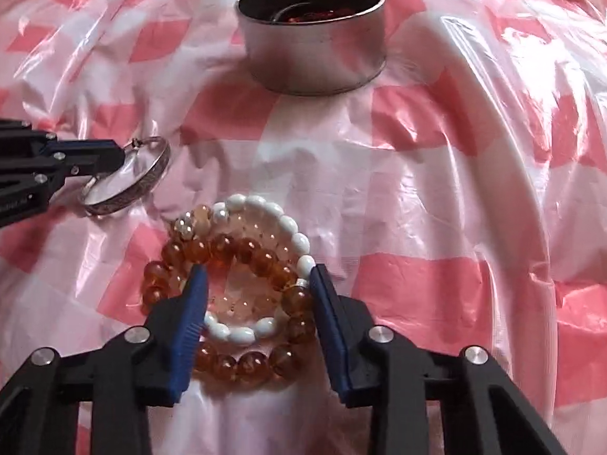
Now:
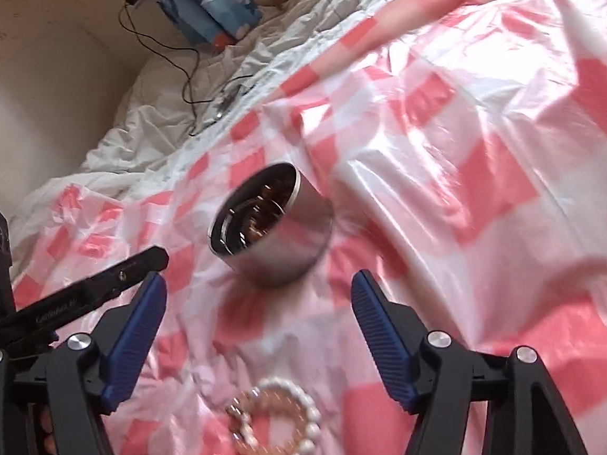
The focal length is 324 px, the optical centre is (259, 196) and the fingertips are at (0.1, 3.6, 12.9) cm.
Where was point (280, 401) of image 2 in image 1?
[256, 232]
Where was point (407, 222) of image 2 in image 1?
[495, 104]
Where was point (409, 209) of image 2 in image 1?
[497, 94]
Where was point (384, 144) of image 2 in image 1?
[478, 29]
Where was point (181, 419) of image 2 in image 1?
[105, 216]
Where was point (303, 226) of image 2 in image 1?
[358, 46]
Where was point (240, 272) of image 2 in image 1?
[253, 56]
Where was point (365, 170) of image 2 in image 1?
[458, 33]
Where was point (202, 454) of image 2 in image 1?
[118, 273]
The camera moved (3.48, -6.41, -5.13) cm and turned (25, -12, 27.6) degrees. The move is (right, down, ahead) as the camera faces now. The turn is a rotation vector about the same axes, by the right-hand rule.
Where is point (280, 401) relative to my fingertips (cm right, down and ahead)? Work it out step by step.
Match in image 1: (256, 232)
Lens distortion: large, but it mostly cancels out here
With the camera's turn undone = (256, 232) rotated by (-25, 12, -27.6) degrees = (387, 369)
Parallax in x = 387 − 280 = 107 px
Pixels from centre = 387 − 259 = 128 px
Depth = (focal length × move right − pixels from centre × move ahead) ÷ parallax = (324 × 3.48 − 128 × (-5.13)) ÷ 107 = (1127.52 − (-656.64)) ÷ 107 = 1784.16 ÷ 107 = 16.7 cm
Right of the camera ≈ 1.3 cm
Down from the camera ≈ 12.4 cm
From the fingertips = (right, down, depth) − fingertips = (1.3, 12.4, 16.7) − (0.1, 3.6, 12.9) = (1.2, 8.8, 3.8) cm
Between the fingers? no
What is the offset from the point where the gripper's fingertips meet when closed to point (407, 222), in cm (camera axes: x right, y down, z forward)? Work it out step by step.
Match in image 1: (495, 104)
Lens distortion: too large to triangulate
Depth ≈ 17.1 cm
Right of the camera ≈ 8.5 cm
Down from the camera ≈ 1.5 cm
From the fingertips = (right, down, depth) − fingertips = (8.5, 1.5, 17.1) − (0.1, 3.6, 12.9) = (8.4, -2.1, 4.2) cm
Between the fingers? no
